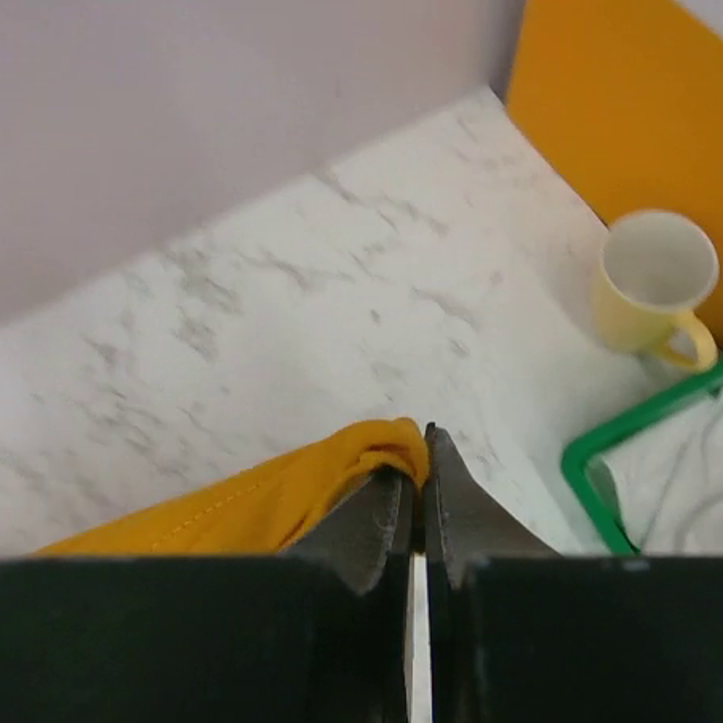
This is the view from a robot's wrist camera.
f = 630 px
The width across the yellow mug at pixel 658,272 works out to 8.0 centimetres.
